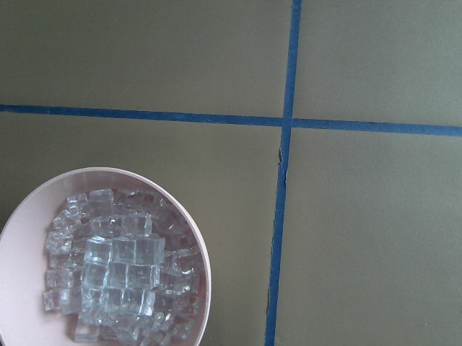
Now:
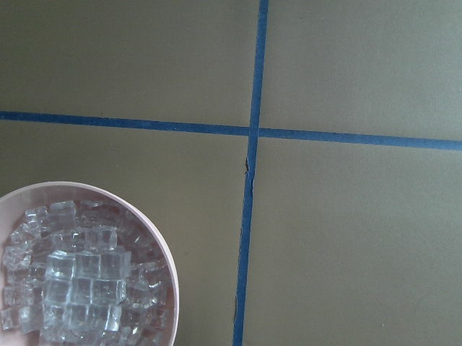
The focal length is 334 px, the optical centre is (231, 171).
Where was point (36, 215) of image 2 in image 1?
[77, 202]
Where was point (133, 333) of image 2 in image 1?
[166, 319]
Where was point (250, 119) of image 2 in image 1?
[283, 109]
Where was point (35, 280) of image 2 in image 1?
[75, 264]
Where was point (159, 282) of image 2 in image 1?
[191, 269]
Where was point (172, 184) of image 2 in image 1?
[205, 175]
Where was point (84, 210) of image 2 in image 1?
[121, 197]
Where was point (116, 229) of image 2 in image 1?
[151, 216]
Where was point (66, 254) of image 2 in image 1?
[104, 240]
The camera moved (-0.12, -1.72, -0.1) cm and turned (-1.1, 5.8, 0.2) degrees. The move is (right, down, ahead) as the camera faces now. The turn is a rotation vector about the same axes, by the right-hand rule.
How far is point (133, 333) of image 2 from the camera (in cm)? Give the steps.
Same point in image 1: (166, 319)
Lens distortion: small
Corrected for the turn = (166, 319) rotated by (1.1, -5.8, -0.2) degrees = (131, 315)
Shift in y = 315 − 333 = -18 px
Pixels from centre = 315 − 171 = 144 px
Depth = (focal length × move down − pixels from centre × move ahead) ÷ shift = (334 × (-1.72) − 144 × (-0.1)) ÷ (-18) = (-574.48 − (-14.4)) ÷ (-18) = -560.08 ÷ (-18) = 31.1 cm
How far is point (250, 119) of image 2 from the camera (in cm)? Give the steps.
Same point in image 1: (283, 109)
Lens distortion: small
Corrected for the turn = (283, 109) rotated by (1.1, -5.8, -0.2) degrees = (249, 103)
Shift in y = 103 − 119 = -16 px
Pixels from centre = 103 − 171 = -68 px
Depth = (focal length × move down − pixels from centre × move ahead) ÷ shift = (334 × (-1.72) − (-68) × (-0.1)) ÷ (-16) = (-574.48 − 6.8) ÷ (-16) = -581.28 ÷ (-16) = 36.3 cm
